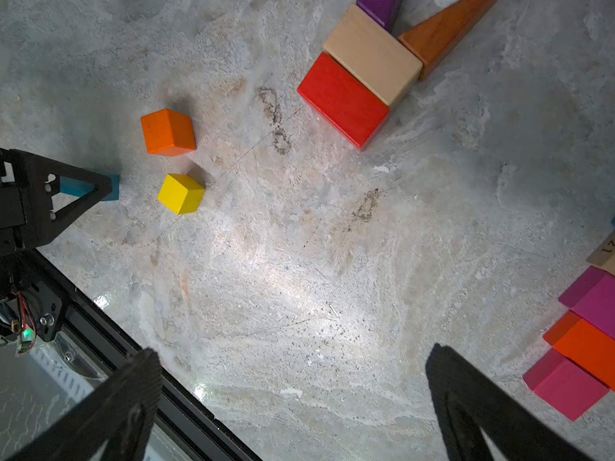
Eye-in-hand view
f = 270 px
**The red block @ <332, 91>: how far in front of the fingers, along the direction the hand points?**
14.0 centimetres

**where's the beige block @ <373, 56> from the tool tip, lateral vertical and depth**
5.2 centimetres to the right, 10.1 centimetres up, 14.1 centimetres forward

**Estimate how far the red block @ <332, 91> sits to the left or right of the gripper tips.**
2.7 centimetres to the right

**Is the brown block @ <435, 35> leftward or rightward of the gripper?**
right

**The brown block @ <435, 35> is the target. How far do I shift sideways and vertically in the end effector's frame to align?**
8.8 centimetres to the right, 11.1 centimetres up

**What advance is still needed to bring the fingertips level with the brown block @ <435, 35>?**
13.7 centimetres

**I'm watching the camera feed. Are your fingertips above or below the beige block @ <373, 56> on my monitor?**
below

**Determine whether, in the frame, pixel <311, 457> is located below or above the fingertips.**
below

